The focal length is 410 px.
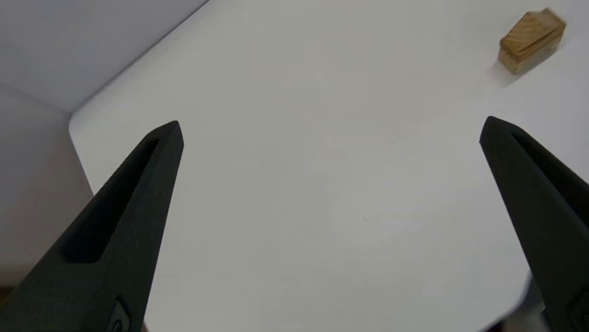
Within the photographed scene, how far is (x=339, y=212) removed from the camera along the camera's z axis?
50.3 cm

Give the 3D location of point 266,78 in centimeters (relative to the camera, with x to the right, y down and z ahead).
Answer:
(-4.0, -12.5, 58.4)

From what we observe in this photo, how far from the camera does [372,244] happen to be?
0.481 m

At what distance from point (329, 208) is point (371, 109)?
0.137 meters

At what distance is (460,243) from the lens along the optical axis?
44.9 centimetres

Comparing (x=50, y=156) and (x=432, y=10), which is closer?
(x=432, y=10)

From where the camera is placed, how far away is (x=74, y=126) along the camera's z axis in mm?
689

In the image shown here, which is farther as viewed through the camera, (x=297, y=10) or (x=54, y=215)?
(x=54, y=215)

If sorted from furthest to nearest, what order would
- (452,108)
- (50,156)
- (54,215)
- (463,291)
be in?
(54,215), (50,156), (452,108), (463,291)

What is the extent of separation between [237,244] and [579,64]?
46.4cm

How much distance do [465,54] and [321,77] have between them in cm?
18.7

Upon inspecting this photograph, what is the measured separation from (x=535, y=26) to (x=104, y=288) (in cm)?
48.9

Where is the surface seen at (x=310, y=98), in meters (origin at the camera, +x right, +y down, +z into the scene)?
(0.023, -0.092, 0.553)

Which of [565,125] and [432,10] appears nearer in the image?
[565,125]

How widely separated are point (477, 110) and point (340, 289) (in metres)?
0.267

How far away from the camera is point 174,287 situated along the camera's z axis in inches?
21.83

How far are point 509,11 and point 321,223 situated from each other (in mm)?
353

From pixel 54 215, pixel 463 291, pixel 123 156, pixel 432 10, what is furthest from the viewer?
pixel 54 215

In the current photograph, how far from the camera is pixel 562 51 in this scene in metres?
0.459

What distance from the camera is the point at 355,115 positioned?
1.724 ft

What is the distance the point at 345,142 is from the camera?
1.712 feet

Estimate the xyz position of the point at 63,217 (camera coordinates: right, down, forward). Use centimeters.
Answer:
(-50.1, 11.2, 90.1)

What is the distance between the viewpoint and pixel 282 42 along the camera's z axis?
59.0 centimetres
